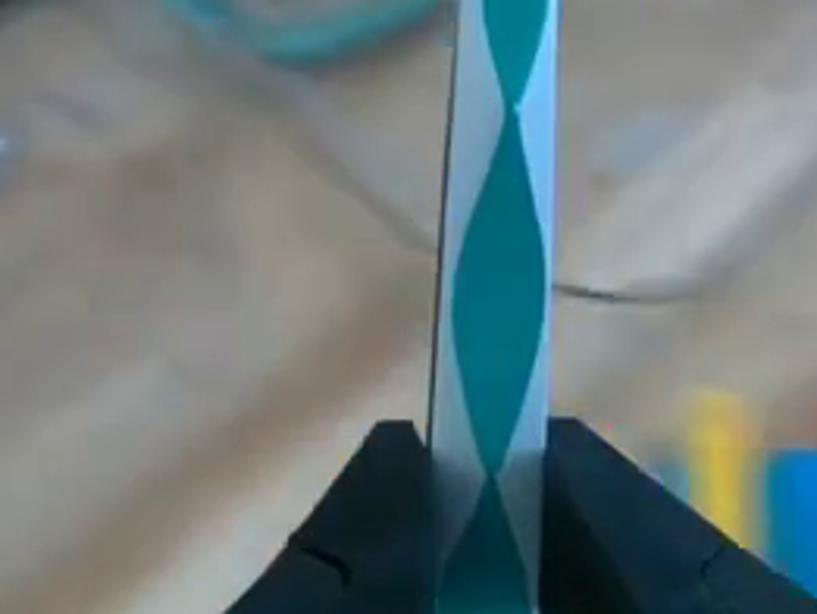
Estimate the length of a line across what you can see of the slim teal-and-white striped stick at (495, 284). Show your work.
Actual size: about 1.1 cm
Edges: (440, 283), (549, 286)
Apparent size = sqrt((549 - 440)^2 + (286 - 283)^2) = 109 px
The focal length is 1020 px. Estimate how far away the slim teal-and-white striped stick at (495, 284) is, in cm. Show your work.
Depth = focal length * actual size / apparent size = 1020 * 1.1 / 109 = 10.3 cm
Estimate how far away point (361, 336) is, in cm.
34.6
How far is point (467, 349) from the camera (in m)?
0.098
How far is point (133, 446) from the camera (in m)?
0.329
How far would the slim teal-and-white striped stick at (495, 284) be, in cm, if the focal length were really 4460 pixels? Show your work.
Depth = focal length * actual size / apparent size = 4460 * 1.1 / 109 = 45.0 cm
